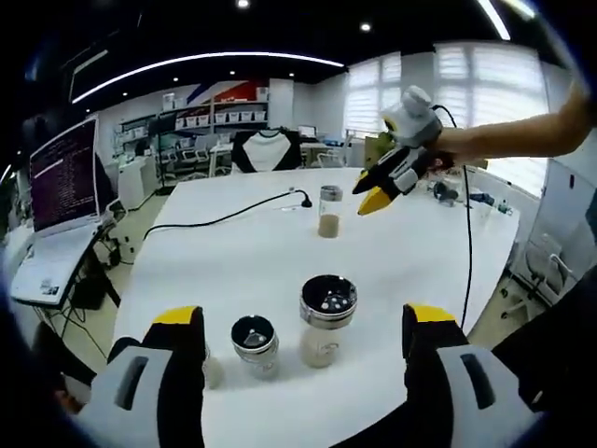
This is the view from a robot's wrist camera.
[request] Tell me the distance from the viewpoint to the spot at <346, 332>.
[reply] 256 millimetres.
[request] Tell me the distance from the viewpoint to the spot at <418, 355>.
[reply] 61 millimetres.
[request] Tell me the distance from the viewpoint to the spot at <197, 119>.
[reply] 3825 millimetres.
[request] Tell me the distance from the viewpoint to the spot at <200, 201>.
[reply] 702 millimetres.
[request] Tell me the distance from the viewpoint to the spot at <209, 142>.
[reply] 3748 millimetres.
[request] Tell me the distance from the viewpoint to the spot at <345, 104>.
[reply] 3756 millimetres.
